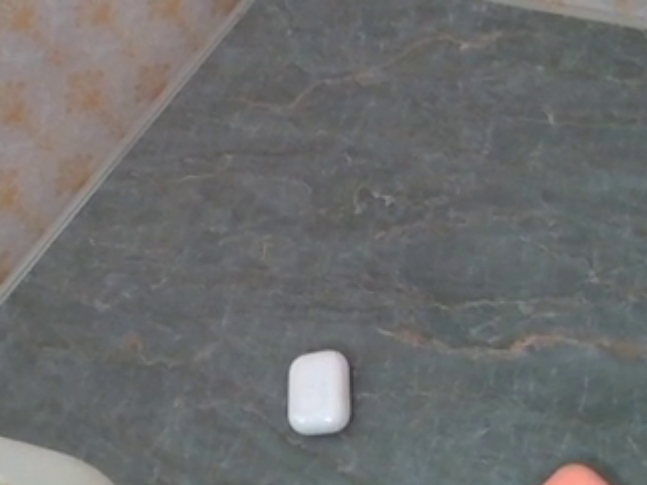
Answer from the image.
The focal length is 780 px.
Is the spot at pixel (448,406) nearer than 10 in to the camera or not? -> no
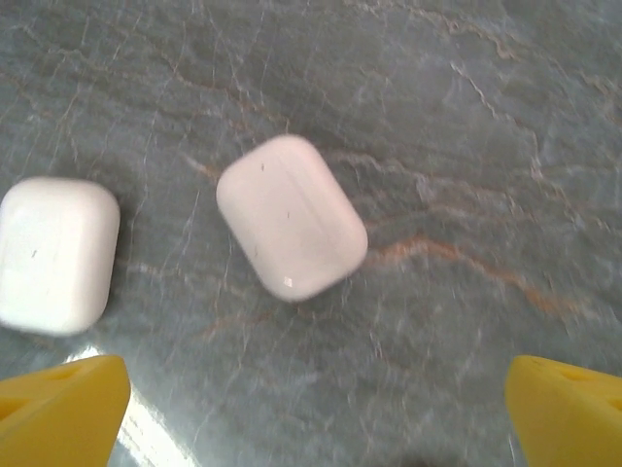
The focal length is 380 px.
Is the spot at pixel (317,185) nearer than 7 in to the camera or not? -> yes
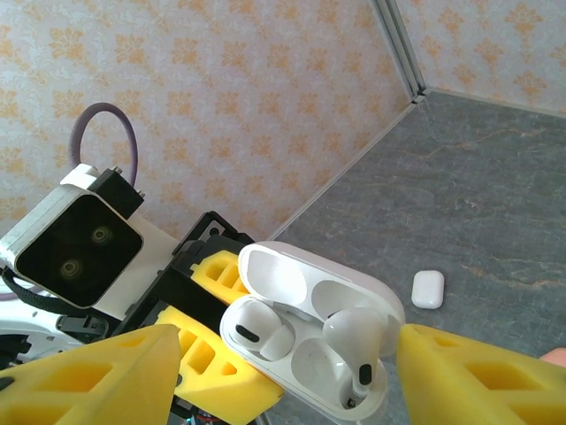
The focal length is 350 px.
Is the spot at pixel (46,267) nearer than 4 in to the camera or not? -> no
